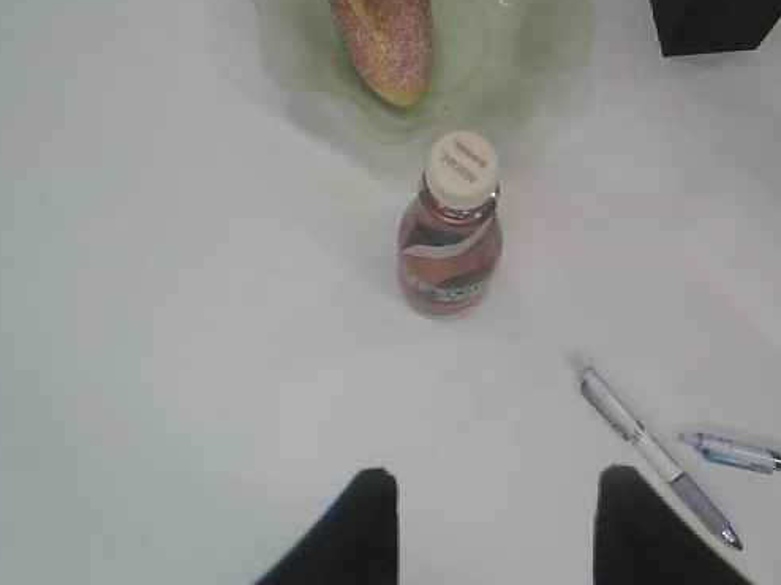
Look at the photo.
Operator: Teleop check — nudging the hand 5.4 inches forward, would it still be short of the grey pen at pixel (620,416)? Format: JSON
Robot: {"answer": true}
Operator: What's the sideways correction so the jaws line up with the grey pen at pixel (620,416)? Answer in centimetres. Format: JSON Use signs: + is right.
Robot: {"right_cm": 8}
